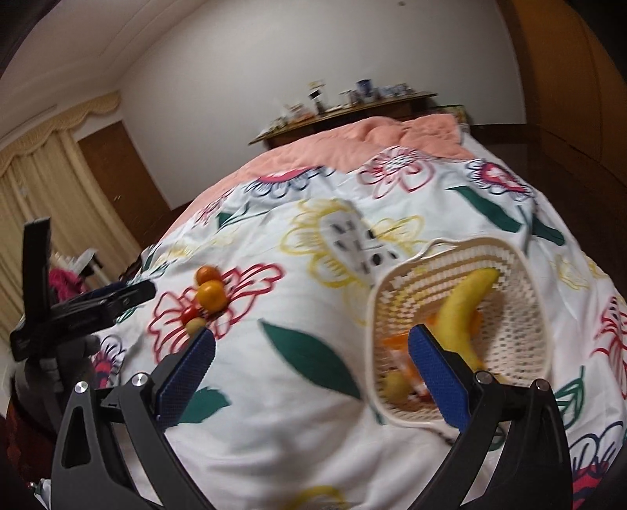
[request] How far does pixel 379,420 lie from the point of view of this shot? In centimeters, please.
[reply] approximately 16cm
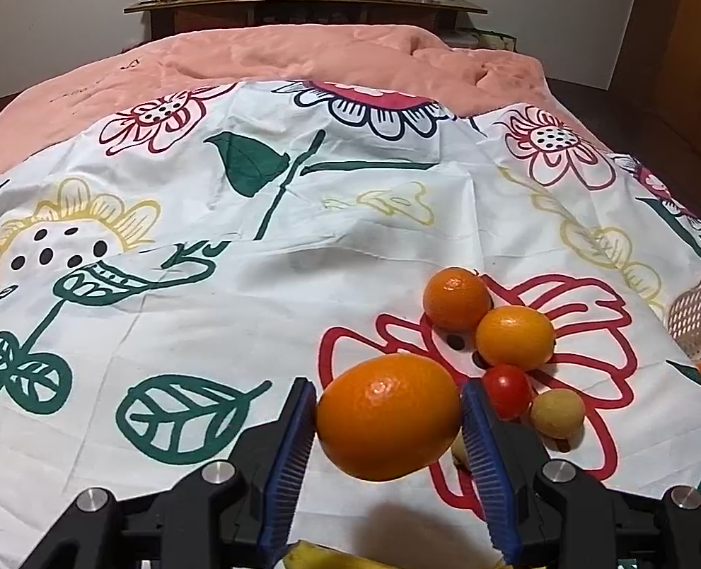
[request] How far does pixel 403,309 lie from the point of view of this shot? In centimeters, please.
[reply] approximately 26cm
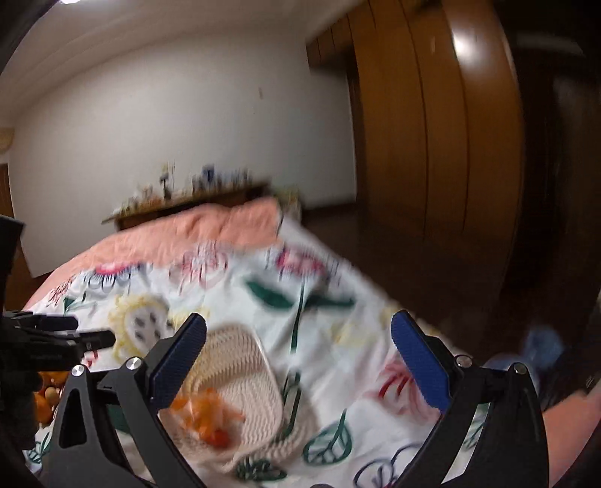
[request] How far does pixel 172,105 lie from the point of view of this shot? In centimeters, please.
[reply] approximately 212cm
